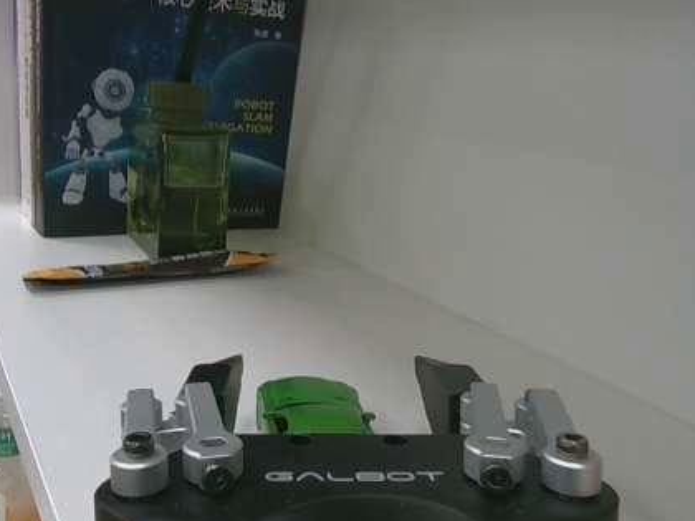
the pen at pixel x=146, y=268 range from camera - 38 centimeters
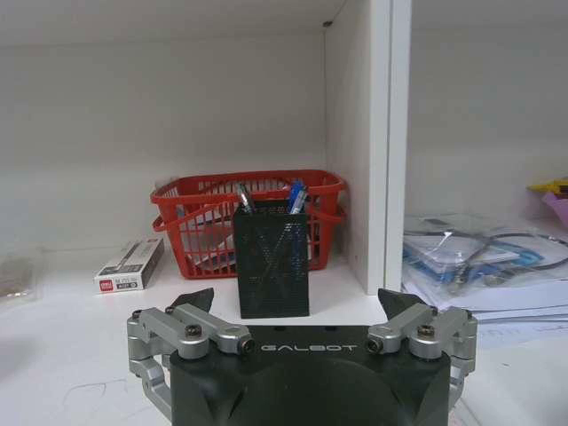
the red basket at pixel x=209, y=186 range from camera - 58 centimeters
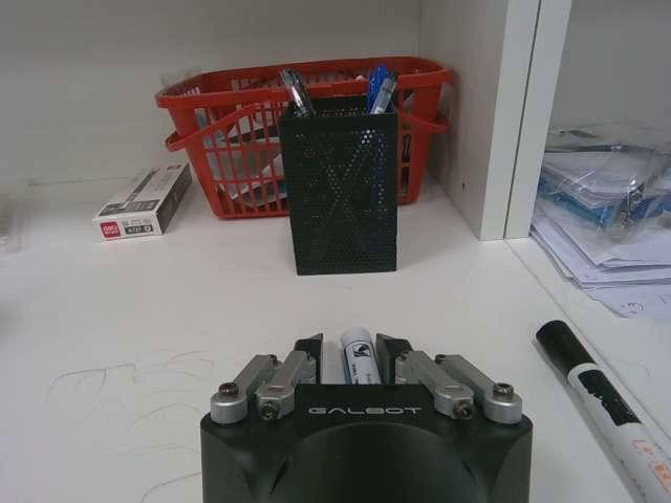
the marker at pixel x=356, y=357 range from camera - 21 centimeters
